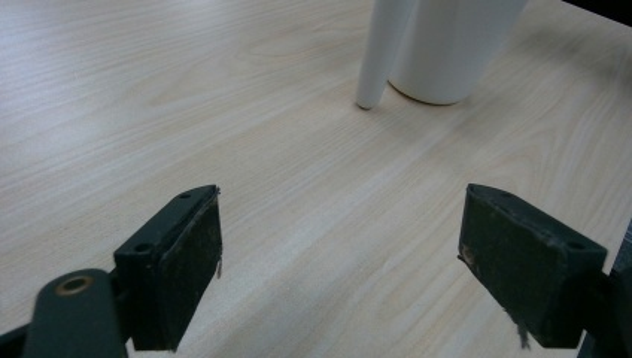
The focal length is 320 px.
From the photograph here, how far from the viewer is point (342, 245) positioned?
15.7cm

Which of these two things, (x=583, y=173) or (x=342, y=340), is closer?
(x=342, y=340)

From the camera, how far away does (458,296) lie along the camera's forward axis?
0.15 m

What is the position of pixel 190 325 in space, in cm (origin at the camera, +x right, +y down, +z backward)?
(-4.9, 5.7, -12.5)

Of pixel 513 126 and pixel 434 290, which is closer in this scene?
pixel 434 290

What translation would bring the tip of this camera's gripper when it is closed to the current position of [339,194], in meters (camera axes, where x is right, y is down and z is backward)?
(0.003, 0.001, -0.064)

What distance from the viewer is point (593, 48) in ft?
1.20

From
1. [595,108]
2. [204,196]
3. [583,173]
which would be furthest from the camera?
[595,108]

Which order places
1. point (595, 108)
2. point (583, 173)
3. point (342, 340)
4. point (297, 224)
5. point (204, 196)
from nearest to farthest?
1. point (204, 196)
2. point (342, 340)
3. point (297, 224)
4. point (583, 173)
5. point (595, 108)

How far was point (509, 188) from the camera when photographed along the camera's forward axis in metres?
0.20

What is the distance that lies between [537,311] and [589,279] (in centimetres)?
1.2

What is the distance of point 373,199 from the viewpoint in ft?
0.59

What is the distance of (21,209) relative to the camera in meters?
0.14

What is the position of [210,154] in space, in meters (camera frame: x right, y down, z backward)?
(-0.059, -0.014, -0.182)

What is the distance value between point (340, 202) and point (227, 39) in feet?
0.58

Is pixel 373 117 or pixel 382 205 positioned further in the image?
pixel 373 117

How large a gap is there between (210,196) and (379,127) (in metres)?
0.15

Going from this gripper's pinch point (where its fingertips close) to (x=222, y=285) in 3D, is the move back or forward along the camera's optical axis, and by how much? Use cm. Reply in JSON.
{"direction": "forward", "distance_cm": 2.3}

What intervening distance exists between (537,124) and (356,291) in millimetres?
208

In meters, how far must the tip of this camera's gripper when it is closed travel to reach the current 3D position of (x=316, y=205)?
0.06

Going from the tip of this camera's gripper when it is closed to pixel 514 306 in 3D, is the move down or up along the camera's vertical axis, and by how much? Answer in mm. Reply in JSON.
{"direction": "down", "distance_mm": 22}

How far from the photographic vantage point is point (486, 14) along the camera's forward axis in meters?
0.19

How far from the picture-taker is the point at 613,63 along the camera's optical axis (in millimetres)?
345

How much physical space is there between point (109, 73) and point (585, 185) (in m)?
0.32

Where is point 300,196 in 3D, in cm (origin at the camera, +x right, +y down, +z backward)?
(-0.8, 0.9, -17.3)

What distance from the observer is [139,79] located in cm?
21.4

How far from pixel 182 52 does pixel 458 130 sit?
21.0cm
